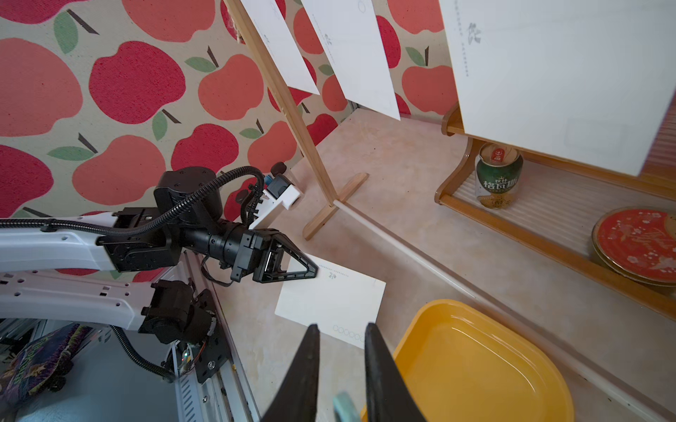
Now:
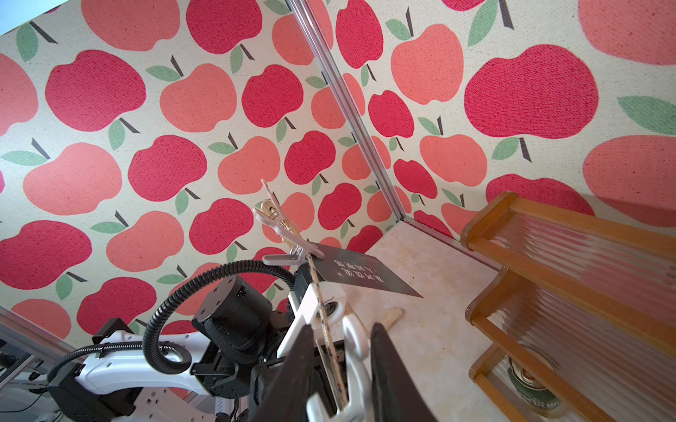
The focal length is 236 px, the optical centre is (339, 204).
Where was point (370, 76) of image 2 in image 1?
out of view
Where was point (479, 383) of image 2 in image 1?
[443, 202]
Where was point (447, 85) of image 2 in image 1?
out of view
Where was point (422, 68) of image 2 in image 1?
out of view
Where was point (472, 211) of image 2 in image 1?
[435, 69]
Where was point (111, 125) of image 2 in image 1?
out of view
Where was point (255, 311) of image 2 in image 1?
moved
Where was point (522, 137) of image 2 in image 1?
out of view
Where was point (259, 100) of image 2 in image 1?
out of view
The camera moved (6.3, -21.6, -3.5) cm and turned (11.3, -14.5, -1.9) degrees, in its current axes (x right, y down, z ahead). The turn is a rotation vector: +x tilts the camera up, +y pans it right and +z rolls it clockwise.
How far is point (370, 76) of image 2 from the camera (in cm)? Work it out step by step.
Same point in image 1: out of view, so can't triangulate
Estimated depth: about 63.8 cm
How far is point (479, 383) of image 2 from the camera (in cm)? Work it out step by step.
Same point in image 1: (443, 202)
Lens distortion: small, but non-square pixels can throw off triangulation
Estimated depth: about 43.1 cm
